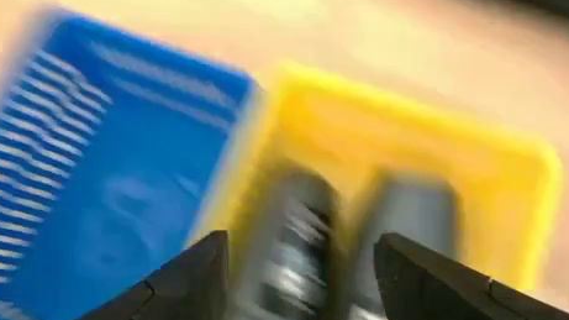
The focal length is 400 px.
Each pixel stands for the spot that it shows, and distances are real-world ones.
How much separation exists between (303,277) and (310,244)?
0.56 inches

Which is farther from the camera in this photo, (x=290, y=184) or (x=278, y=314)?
(x=290, y=184)

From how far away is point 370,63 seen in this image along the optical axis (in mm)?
234

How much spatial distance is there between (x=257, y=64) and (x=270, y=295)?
13.8 cm

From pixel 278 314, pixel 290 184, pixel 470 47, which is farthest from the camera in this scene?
pixel 470 47

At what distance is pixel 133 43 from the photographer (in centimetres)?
18.4

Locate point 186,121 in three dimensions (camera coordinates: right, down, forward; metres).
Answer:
(-0.056, -0.022, 0.230)

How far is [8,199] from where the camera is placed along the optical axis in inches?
7.49

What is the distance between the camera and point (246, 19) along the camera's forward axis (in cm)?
25.1

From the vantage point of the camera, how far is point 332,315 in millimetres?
162

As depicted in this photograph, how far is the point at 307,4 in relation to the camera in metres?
0.250

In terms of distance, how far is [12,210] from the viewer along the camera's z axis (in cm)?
19.4

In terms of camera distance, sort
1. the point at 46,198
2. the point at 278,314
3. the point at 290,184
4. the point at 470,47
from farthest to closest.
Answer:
the point at 470,47, the point at 46,198, the point at 290,184, the point at 278,314

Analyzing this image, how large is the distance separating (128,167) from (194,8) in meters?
0.110

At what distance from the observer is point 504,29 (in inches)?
9.18

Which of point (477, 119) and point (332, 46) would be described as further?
point (332, 46)

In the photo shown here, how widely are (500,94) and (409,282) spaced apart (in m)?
0.171

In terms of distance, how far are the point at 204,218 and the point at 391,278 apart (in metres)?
0.134

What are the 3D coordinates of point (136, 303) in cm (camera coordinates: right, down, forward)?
(-2.4, 2.4, 6.4)

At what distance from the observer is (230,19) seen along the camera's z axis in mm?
252

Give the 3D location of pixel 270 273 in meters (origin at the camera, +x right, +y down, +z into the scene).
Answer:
(-0.005, 0.045, 0.157)

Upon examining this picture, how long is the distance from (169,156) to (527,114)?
192 millimetres

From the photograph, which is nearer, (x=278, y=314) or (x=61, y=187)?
(x=278, y=314)
